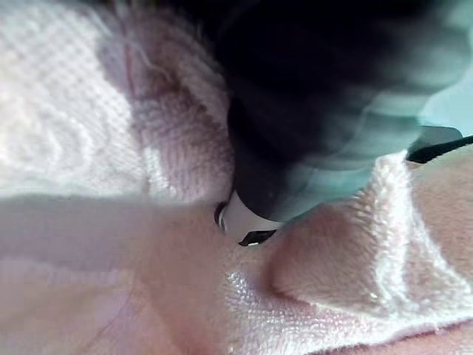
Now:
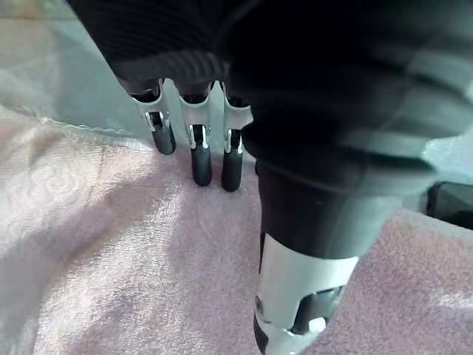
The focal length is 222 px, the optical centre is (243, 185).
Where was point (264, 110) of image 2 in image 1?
on the gripper
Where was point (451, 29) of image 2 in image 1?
on the gripper
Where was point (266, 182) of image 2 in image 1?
on the gripper
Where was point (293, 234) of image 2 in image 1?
on the gripper
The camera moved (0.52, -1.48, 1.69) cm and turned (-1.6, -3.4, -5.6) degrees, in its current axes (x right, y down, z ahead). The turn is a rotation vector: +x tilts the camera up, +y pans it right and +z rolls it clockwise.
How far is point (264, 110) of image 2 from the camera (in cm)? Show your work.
Same point in image 1: it moves with the camera, so can't triangulate
Depth ≈ 5.3 cm
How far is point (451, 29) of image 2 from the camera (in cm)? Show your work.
Same point in image 1: it moves with the camera, so can't triangulate
Depth ≈ 4.1 cm
